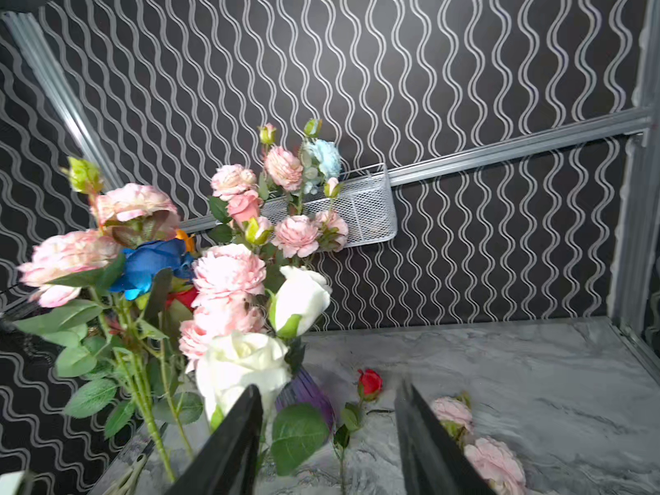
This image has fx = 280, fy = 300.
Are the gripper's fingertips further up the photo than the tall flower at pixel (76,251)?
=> no
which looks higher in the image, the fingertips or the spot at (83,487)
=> the fingertips
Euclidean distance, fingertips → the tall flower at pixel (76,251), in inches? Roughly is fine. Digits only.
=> 10
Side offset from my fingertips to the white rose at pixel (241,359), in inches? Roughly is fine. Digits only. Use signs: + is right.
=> -2
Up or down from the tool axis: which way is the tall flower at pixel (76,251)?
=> down
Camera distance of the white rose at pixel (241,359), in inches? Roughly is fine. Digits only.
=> 6
